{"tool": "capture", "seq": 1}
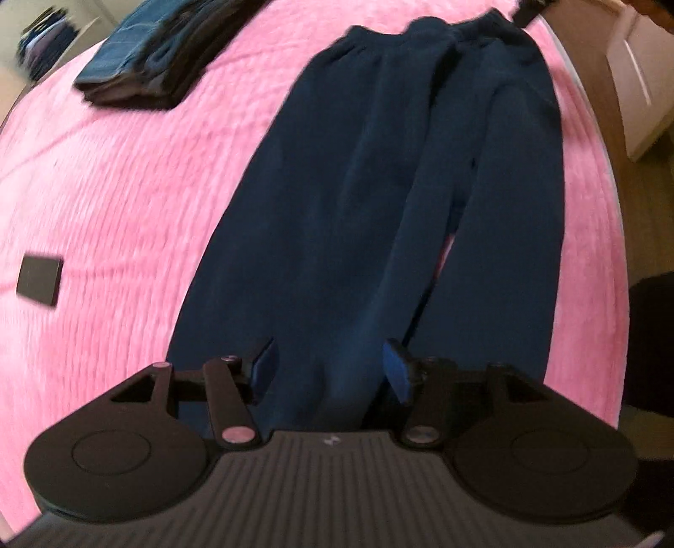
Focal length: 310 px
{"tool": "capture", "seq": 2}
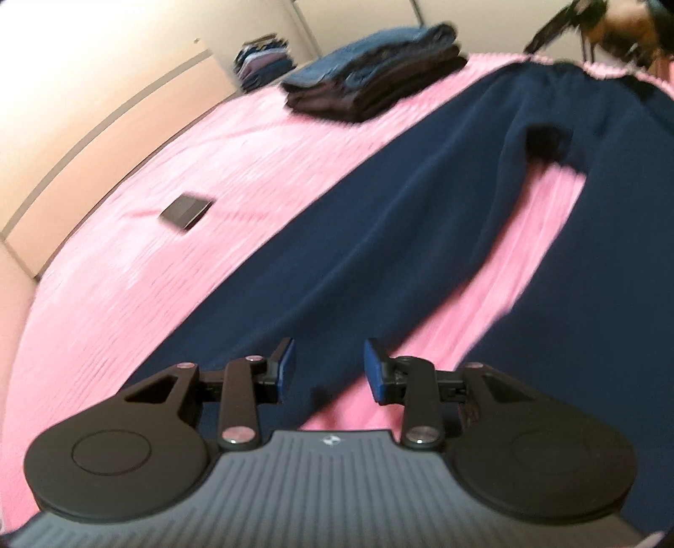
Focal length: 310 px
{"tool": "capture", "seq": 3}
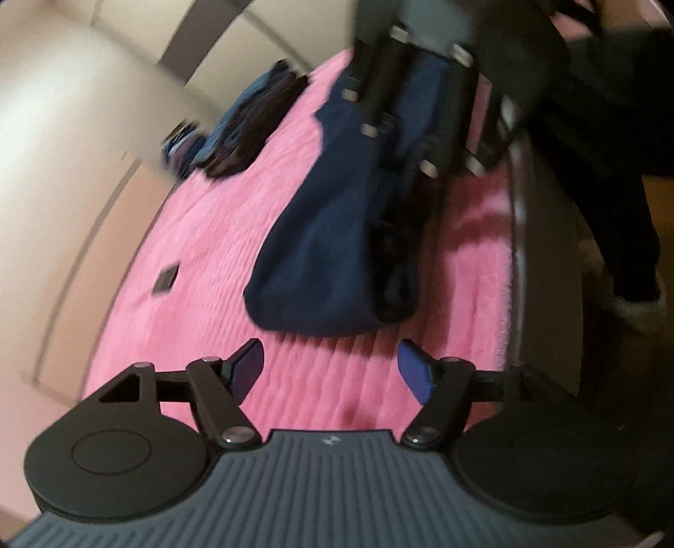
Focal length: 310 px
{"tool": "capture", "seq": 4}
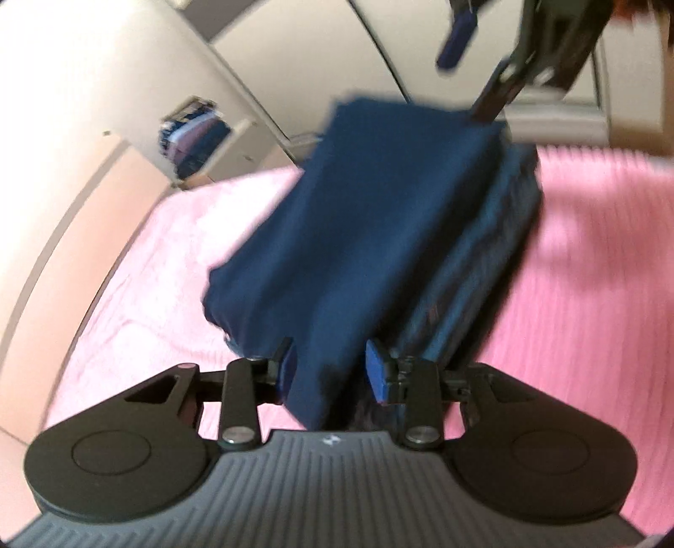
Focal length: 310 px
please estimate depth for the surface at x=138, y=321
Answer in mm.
775
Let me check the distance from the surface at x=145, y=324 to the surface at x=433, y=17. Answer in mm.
1547
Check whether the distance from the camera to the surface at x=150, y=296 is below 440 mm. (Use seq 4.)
no
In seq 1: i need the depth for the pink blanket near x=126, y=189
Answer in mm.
300
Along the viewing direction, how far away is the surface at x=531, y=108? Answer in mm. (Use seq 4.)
1098
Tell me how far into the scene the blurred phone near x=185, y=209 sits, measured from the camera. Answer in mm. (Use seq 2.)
504
